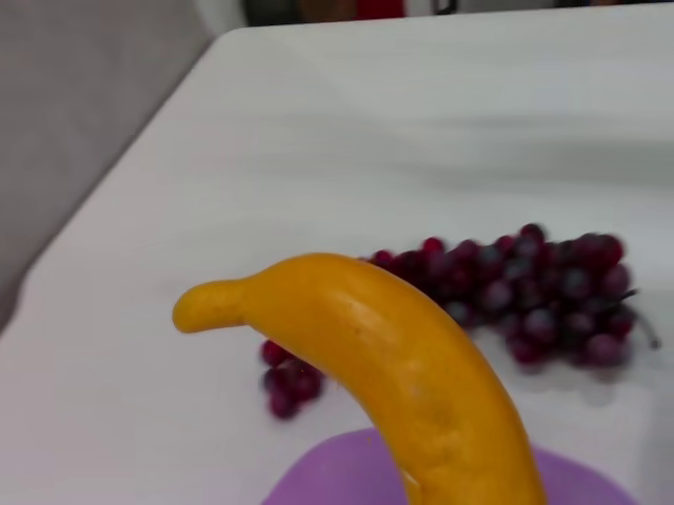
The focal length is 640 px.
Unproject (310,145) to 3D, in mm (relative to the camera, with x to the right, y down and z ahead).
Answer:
(-20, -111, 645)

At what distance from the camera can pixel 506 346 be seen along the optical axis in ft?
1.41

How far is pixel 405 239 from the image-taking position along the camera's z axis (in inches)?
20.73

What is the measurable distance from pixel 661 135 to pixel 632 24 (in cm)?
17.0

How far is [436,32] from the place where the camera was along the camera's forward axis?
2.364 feet

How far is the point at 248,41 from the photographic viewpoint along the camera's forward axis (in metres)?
0.84

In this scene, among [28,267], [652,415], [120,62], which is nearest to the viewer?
[652,415]

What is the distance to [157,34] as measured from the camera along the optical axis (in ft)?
2.57

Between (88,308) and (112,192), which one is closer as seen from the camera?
(88,308)

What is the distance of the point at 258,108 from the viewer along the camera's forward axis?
0.72 metres

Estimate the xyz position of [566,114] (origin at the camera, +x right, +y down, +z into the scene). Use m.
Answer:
(0.210, -0.126, 0.575)

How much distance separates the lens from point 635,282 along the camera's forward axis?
44.3cm

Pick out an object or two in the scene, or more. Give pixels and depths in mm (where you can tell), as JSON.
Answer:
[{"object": "banana", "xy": [400, 368]}, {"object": "plate", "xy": [326, 479]}, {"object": "grapes", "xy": [527, 289], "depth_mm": 407}]

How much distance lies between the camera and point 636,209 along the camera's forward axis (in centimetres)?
48.5

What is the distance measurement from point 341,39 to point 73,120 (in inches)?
12.57

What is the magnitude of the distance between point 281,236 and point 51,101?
0.28 meters

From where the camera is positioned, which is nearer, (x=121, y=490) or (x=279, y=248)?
(x=121, y=490)

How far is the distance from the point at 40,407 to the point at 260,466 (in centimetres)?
19.7
